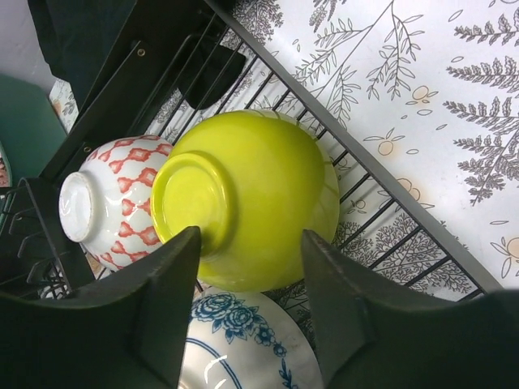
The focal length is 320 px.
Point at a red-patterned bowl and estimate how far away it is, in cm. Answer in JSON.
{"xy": [105, 216], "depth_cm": 21.2}
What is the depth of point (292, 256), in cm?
14.7
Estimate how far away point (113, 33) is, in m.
0.27
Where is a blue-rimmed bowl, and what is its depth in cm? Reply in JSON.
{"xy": [246, 344], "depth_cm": 16.7}
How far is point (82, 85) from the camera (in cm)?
31.0
